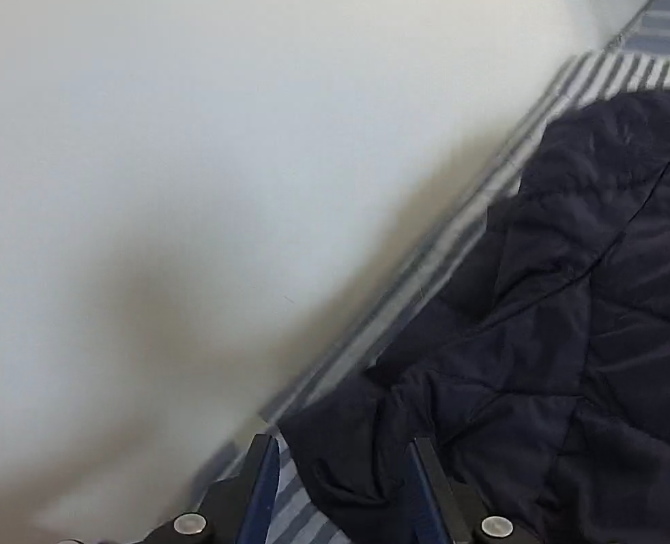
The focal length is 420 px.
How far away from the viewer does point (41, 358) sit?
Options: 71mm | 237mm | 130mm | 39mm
237mm
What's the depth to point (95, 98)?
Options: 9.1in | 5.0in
9.1in
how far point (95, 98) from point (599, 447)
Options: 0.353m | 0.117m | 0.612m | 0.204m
0.353m
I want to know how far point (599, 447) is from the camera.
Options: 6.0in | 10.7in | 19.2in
6.0in
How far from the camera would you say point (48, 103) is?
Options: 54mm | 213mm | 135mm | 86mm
213mm
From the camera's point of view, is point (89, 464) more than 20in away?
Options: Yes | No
No
